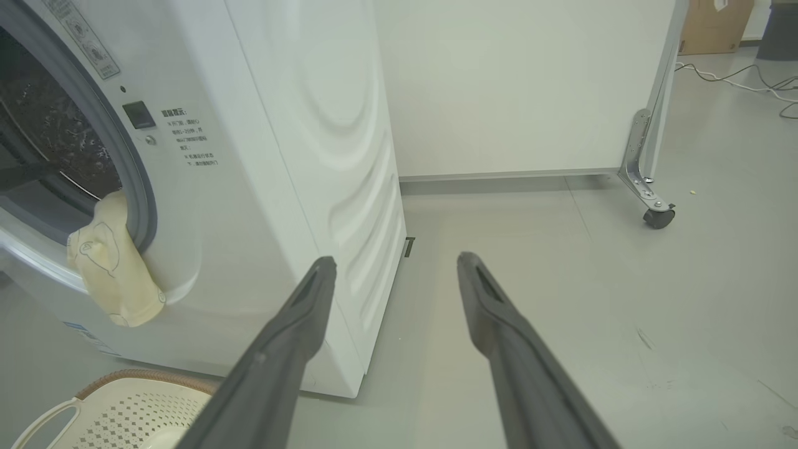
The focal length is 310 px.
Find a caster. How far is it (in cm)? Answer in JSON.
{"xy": [658, 219], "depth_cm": 72.4}
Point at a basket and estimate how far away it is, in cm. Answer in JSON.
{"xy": [139, 406], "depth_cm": 46.5}
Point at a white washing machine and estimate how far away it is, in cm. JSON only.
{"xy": [201, 103], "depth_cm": 22.0}
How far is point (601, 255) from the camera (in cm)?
69.6
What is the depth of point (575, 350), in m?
0.528
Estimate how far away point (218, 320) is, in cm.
40.9
